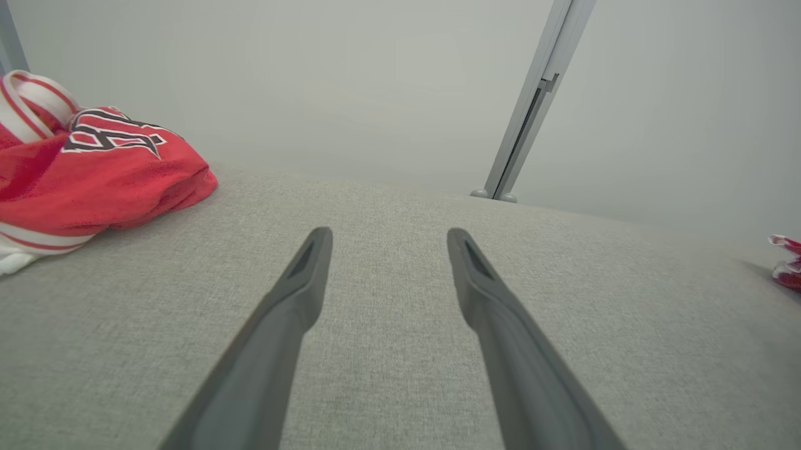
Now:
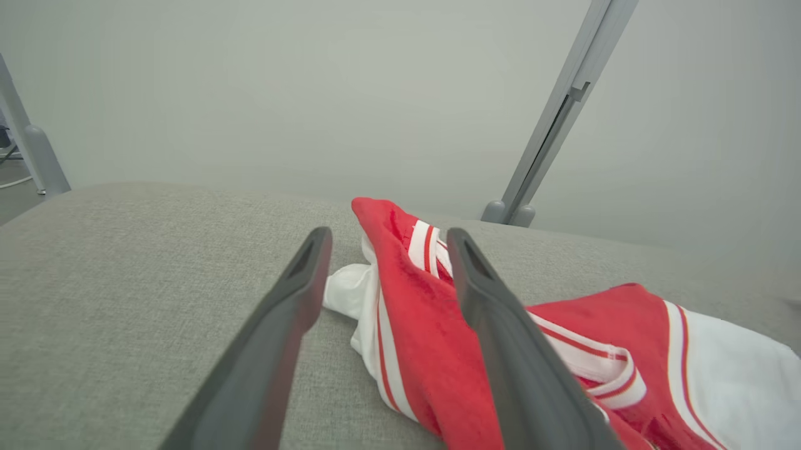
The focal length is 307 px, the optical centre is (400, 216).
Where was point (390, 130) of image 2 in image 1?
[378, 122]
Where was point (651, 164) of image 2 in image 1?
[622, 152]
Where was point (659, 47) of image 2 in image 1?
[619, 41]
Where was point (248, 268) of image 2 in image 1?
[242, 210]
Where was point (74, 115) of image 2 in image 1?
hidden
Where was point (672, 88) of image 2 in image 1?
[634, 79]
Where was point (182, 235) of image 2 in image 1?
hidden
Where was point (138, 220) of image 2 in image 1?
hidden
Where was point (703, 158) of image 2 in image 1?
[670, 145]
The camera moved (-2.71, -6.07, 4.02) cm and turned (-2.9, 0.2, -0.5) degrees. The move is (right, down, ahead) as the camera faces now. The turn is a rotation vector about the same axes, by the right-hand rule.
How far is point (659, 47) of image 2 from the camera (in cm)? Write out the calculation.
Same point in image 1: (619, 41)
Lens distortion: too large to triangulate
Depth by eye ~ 46.9 cm
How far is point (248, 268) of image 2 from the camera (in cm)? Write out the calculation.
Same point in image 1: (242, 210)
Lens distortion: small
Corrected for the turn = (242, 210) rotated by (2.9, -0.2, 0.5) degrees = (240, 193)
Parallax in y = 193 - 268 = -75 px
Pixels from centre = 193 - 216 = -23 px
Depth = (focal length * move down - pixels from centre * move ahead) / parallax = (307 * (-6.07) - (-23) * 4.02) / (-75) = (-1863.49 - (-92.46)) / (-75) = -1771.03 / (-75) = 23.6 cm
